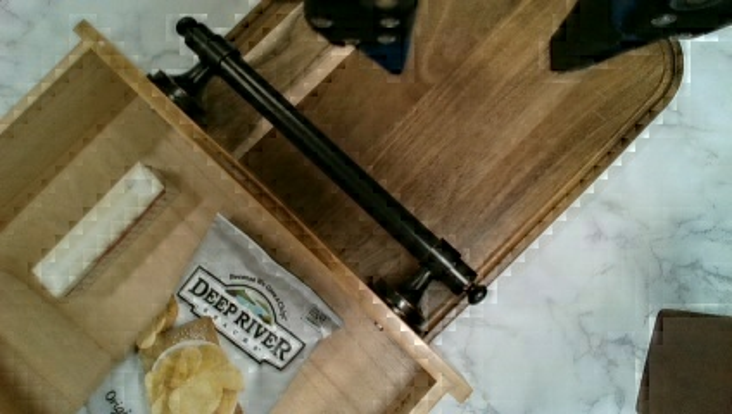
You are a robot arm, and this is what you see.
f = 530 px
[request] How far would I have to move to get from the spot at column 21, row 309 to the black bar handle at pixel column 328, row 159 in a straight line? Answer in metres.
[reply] 0.280
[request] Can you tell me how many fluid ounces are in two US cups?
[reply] Two US cups hold 16 US fluid ounces.
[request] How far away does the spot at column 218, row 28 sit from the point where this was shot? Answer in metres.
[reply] 0.496
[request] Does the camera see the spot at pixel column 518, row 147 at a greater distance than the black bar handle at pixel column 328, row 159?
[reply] Yep
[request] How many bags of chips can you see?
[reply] One bag
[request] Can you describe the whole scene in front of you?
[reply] I'm looking down at an open wooden drawer with a black bar handle, holding a bag of chips and a white block. A brown wooden board lies beside it on a white marbled surface. Parts of my dark gripper show at the top, and part of a dark brown object is visible at the lower right.
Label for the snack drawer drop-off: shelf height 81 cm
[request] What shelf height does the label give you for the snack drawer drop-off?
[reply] 81 cm
